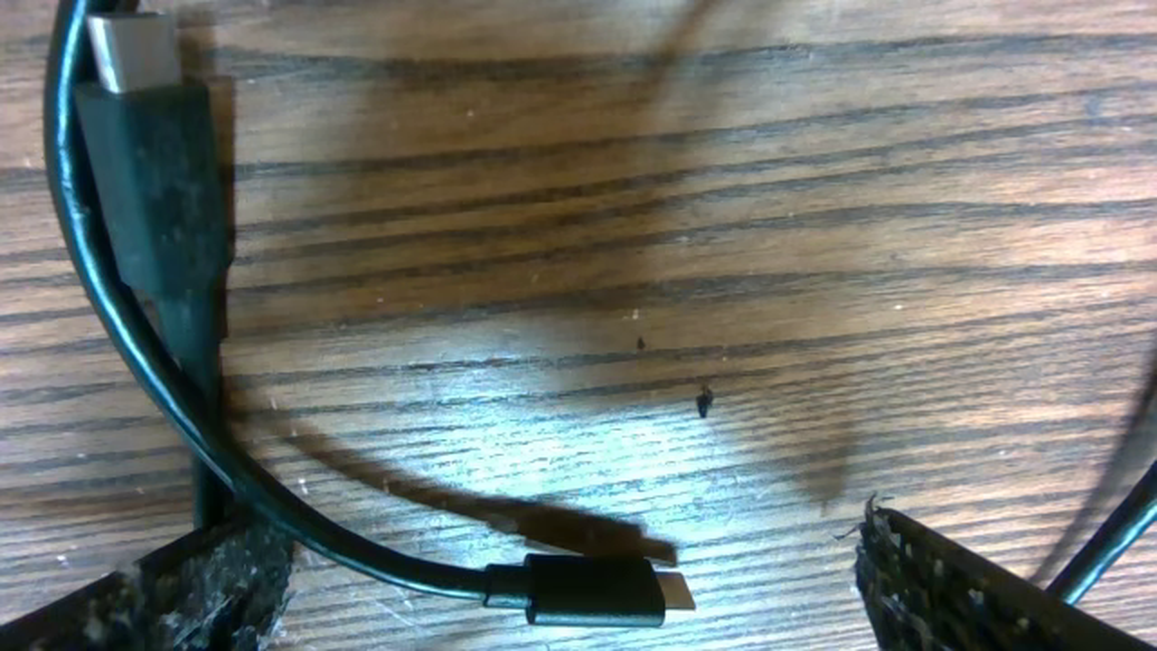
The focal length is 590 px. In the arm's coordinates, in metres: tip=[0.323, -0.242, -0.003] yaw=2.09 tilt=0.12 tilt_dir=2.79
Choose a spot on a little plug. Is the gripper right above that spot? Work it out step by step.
Little plug: at (597, 592)
Going straight down, the gripper lands at: (572, 513)
Offset right in the image ≈ 0.003 m
Offset up in the image ≈ -0.010 m
Image right, in the arm's axes = (cos(yaw), sin(yaw)) = (cos(2.09), sin(2.09)) = (-0.496, 0.868)
Image up, in the arm's axes = (-sin(yaw), cos(yaw)) = (-0.868, -0.496)
Move = offset right × image right + offset up × image up = 0.003 × (-0.496, 0.868) + (-0.010) × (-0.868, -0.496) = (0.007, 0.008) m
New position = tip + move = (0.323, -0.242) + (0.007, 0.008) = (0.330, -0.234) m
Distance to move = √(0.007² + 0.008²) = 0.011 m
Lined up (within 0.02 m)? 0.011 < 0.02, so yes
